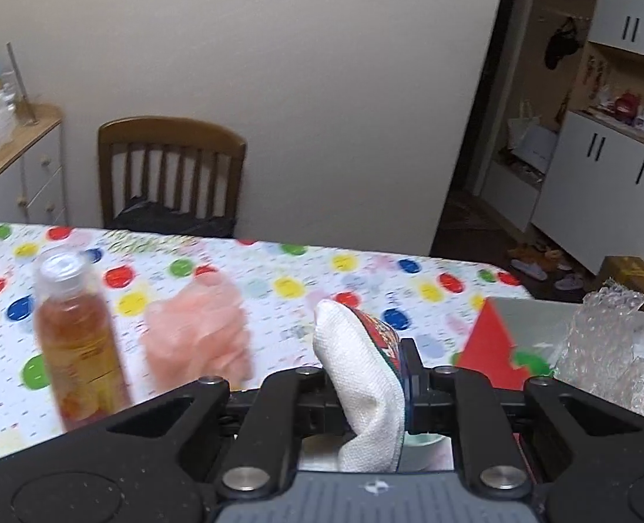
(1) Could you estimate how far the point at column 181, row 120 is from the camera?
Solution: About 45.4 in.
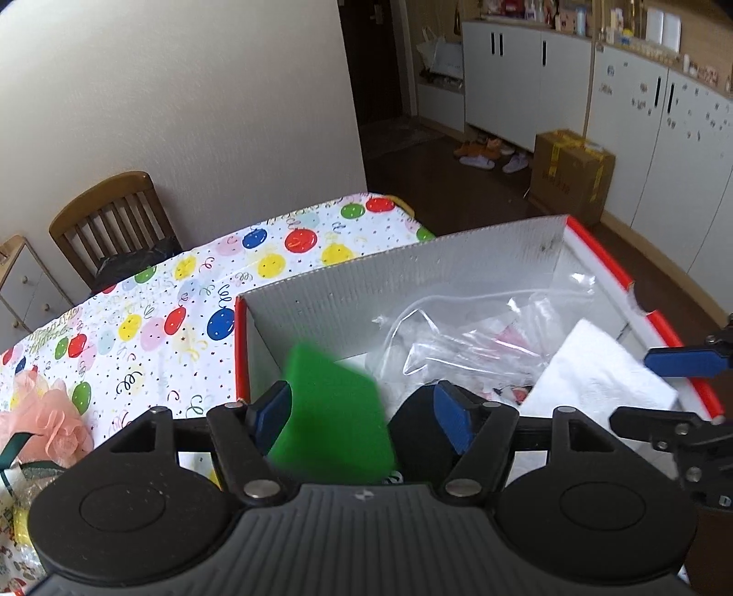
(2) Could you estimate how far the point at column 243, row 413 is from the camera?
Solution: About 4.1 in.
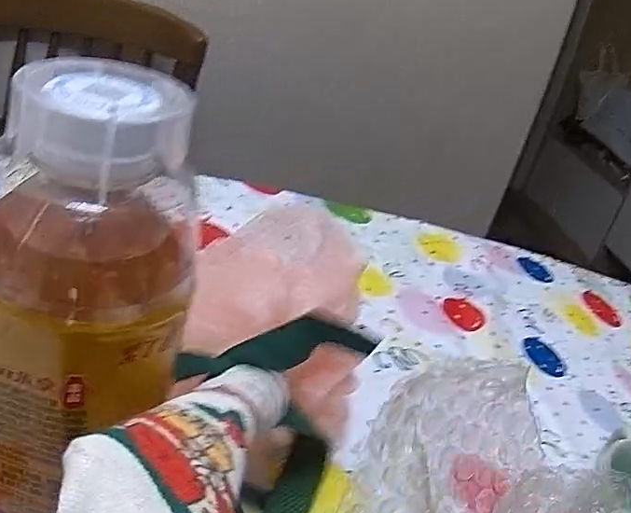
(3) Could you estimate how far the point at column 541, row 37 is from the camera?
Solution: About 52.8 in.
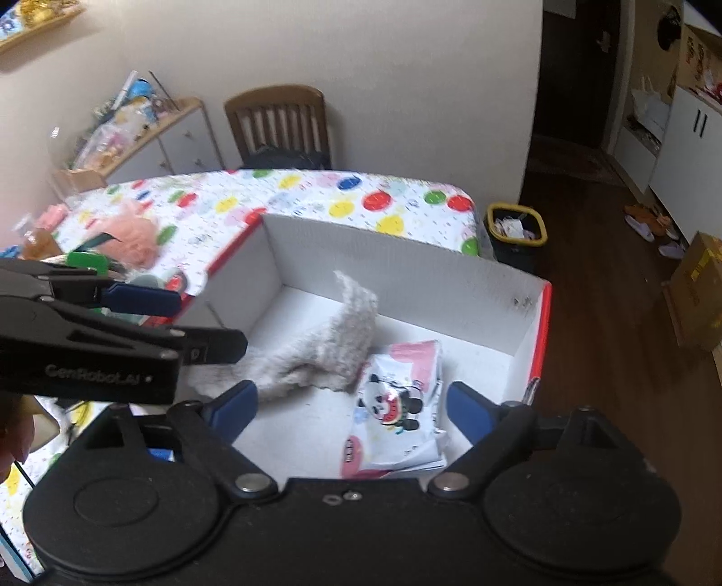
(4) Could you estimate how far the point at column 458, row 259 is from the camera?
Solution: About 10.4 in.
